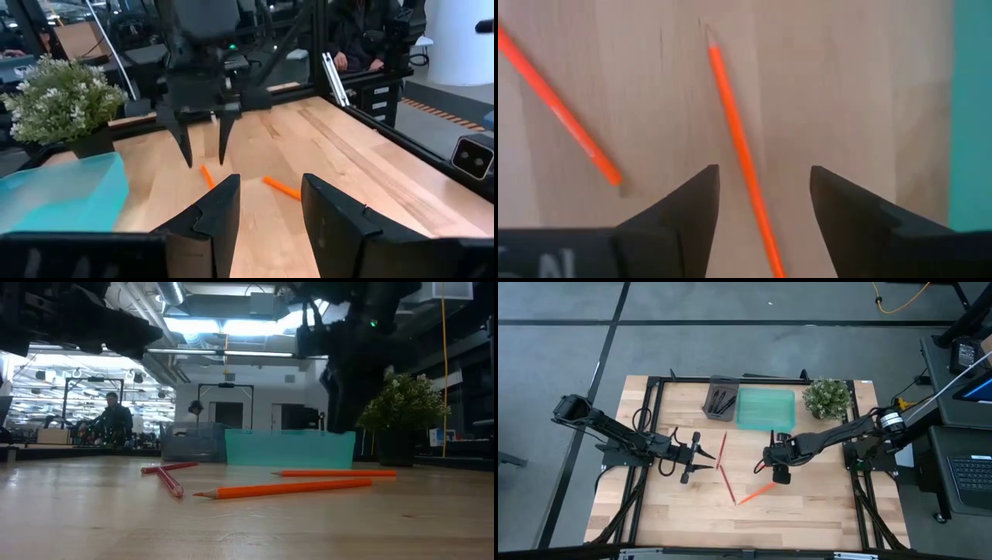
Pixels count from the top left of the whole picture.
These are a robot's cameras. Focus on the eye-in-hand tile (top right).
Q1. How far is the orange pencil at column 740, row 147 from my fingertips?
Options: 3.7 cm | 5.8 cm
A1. 5.8 cm

